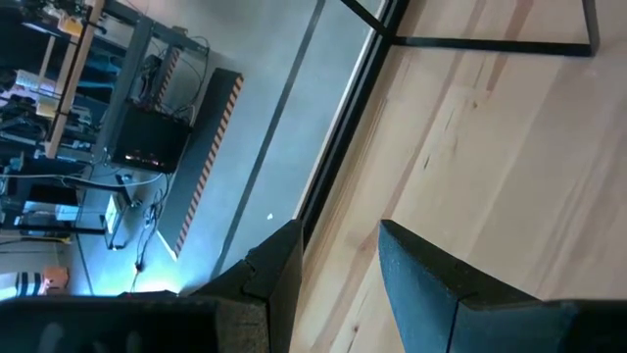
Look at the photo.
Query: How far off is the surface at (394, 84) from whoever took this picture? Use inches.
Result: 15.1in.
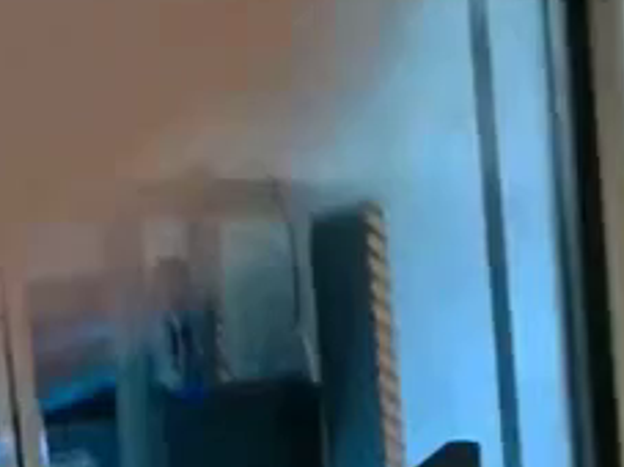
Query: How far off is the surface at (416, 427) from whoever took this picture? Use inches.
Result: 93.6in.
